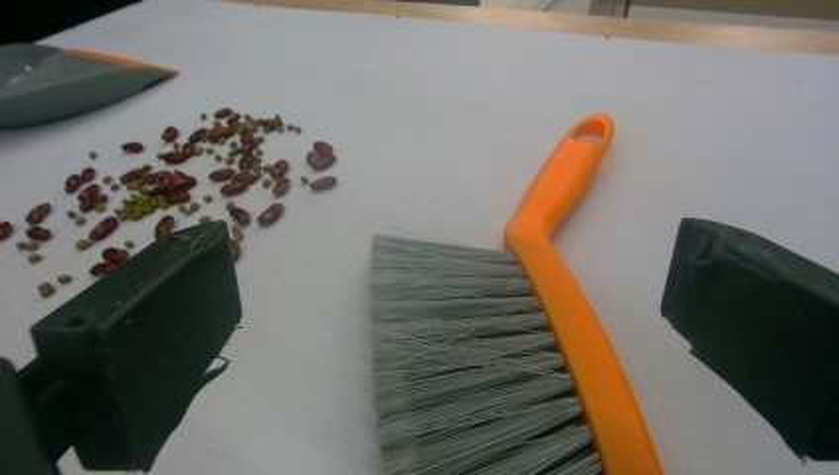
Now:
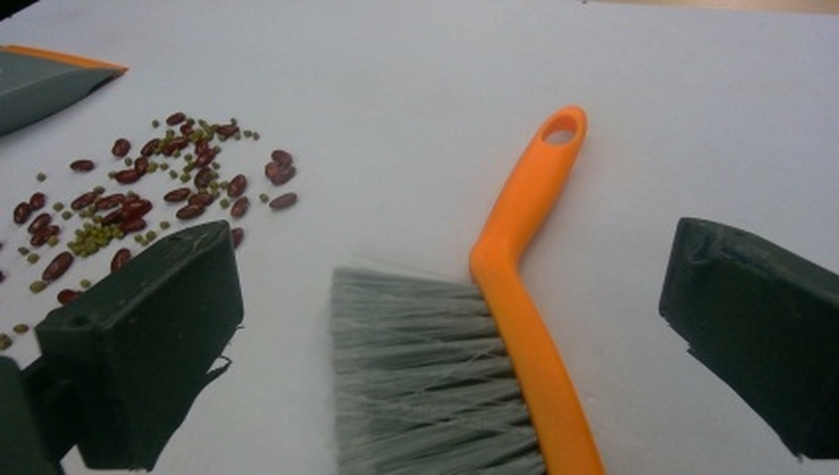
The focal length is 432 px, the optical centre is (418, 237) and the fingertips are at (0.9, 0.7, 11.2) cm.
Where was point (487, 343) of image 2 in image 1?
[524, 300]
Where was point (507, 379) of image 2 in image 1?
[544, 331]
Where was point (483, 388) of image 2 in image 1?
[522, 338]
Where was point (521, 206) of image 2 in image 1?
[554, 190]
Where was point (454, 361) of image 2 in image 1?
[491, 316]
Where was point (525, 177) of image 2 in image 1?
[557, 166]
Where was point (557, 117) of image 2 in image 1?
[586, 121]
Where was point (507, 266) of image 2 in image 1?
[541, 237]
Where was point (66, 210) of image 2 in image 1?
[114, 183]
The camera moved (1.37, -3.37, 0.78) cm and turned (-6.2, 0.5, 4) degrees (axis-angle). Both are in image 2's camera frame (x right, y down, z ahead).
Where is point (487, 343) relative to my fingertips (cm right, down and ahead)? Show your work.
In image 1: (524, 300)
Lens distortion: small
With the camera's turn undone = (524, 300) rotated by (6.2, -0.5, -4) degrees = (522, 245)
Disparity in y = 245 - 343 = -98 px
Pixels from centre = 245 - 237 = 8 px
Depth = (focal length * move down - pixels from centre * move ahead) / disparity = (432 * (-3.37) - 8 * 0.78) / (-98) = (-1455.84 - 6.24) / (-98) = -1462.08 / (-98) = 14.9 cm
Right of the camera = (x - centre x) * depth / focal length = (487 - 418) * 14.9 / 432 = 2.4 cm
Down from the camera = (y - centre y) * depth / focal length = (343 - 237) * 14.9 / 432 = 3.7 cm
From the fingertips = (right, down, depth) - fingertips = (2.4, 3.7, 14.9) - (0.9, 0.7, 11.2) = (1.5, 3.0, 3.7) cm
Is that point where the fingertips would close? no
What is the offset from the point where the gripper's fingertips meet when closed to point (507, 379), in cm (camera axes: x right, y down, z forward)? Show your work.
In image 1: (544, 331)
Lens distortion: small
With the camera's turn undone = (544, 331) rotated by (6.2, -0.5, -4) degrees = (542, 274)
Disparity in y = 274 - 379 = -105 px
Pixels from centre = 274 - 237 = 37 px
Depth = (focal length * move down - pixels from centre * move ahead) / disparity = (432 * (-3.37) - 37 * 0.78) / (-105) = (-1455.84 - 28.86) / (-105) = -1484.7 / (-105) = 14.1 cm
Right of the camera = (x - centre x) * depth / focal length = (507 - 418) * 14.1 / 432 = 2.9 cm
Down from the camera = (y - centre y) * depth / focal length = (379 - 237) * 14.1 / 432 = 4.6 cm
From the fingertips = (right, down, depth) - fingertips = (2.9, 4.6, 14.1) - (0.9, 0.7, 11.2) = (2.0, 3.9, 2.9) cm
Is that point where the fingertips would close? no
